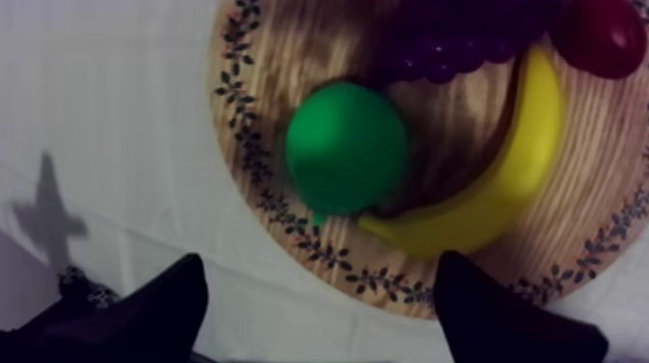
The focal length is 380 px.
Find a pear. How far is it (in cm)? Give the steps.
Pixel: (348, 147)
Endpoints: (316, 89), (373, 205)
Span in pixels = √((373 − 316)² + (205 − 89)²) = 129 px
Actual span ≈ 6.6 cm
Distance from the camera = focal length × actual span ÷ span in pixels = 380 × 6.6 ÷ 129 = 19.4 cm
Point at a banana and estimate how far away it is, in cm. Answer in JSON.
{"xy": [503, 184], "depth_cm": 17.8}
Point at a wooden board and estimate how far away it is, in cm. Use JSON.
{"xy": [290, 58], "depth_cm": 22.7}
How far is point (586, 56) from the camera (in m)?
0.15
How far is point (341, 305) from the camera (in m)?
0.27
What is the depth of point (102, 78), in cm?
28.3
